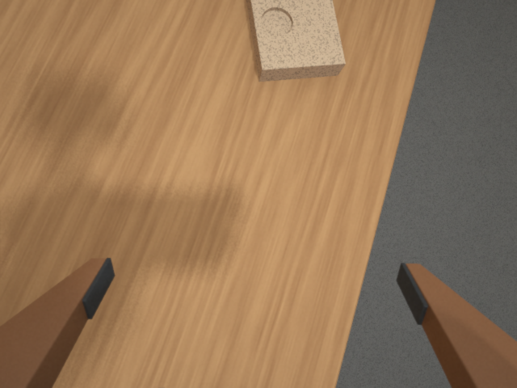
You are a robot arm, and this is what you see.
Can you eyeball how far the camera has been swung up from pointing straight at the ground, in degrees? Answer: 13
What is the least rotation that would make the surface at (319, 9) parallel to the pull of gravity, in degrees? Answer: 90
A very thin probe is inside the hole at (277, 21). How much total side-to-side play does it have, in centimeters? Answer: 3
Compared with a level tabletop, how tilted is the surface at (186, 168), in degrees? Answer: 0
